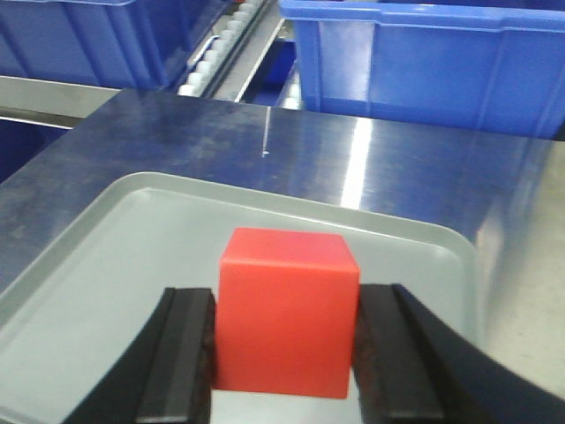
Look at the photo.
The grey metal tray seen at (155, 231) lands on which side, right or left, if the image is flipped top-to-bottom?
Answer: left
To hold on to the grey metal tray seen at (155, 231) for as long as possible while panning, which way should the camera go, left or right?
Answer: left
